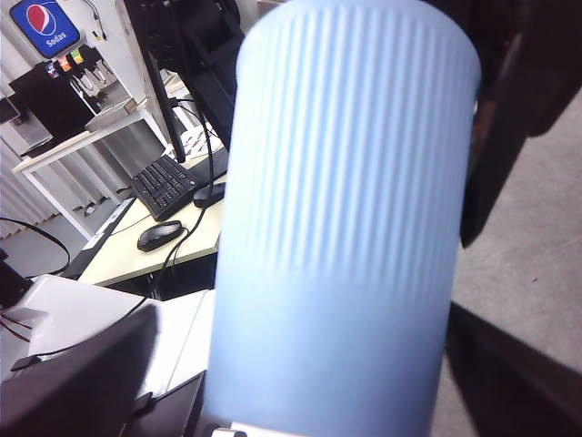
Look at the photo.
<question>Can you see a mouse? (Y/N)</question>
<answer>Y.</answer>
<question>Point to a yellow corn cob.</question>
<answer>No yellow corn cob in view, so I can't say.</answer>
<question>Tell me the distance from the camera to the keyboard at pixel (168,186).</question>
<answer>107.9 cm.</answer>
